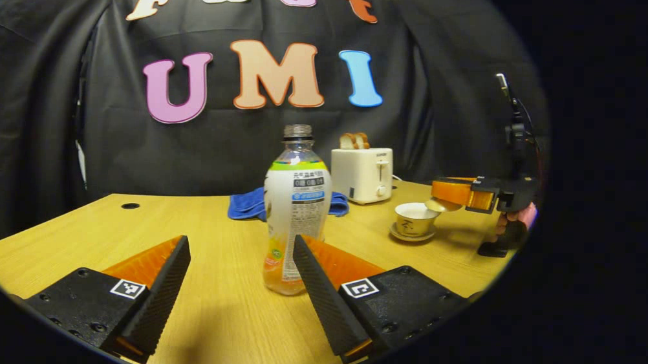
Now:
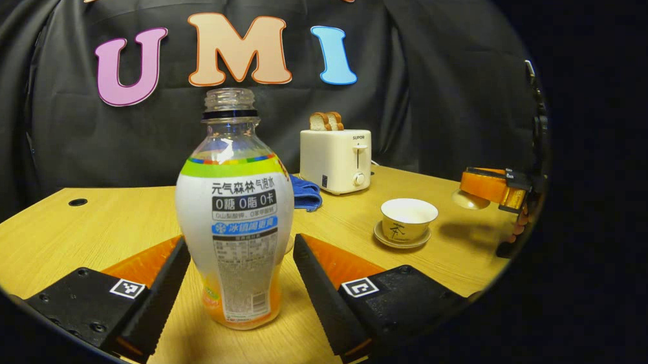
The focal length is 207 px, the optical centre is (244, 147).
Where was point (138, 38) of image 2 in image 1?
[184, 61]
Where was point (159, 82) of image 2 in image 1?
[206, 103]
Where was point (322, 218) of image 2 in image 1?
[348, 221]
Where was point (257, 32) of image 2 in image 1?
[291, 58]
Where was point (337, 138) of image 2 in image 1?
[363, 155]
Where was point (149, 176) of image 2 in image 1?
[194, 187]
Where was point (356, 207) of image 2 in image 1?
[378, 213]
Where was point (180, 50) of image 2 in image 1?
[224, 74]
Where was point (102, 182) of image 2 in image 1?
[150, 190]
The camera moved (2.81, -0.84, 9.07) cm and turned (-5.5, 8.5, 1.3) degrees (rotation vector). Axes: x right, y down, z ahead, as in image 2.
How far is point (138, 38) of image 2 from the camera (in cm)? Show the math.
Same point in image 1: (184, 61)
Lens distortion: too large to triangulate
Estimated depth ≈ 61.5 cm
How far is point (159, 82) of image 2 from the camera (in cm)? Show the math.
Same point in image 1: (206, 103)
Lens distortion: too large to triangulate
Estimated depth ≈ 65.6 cm
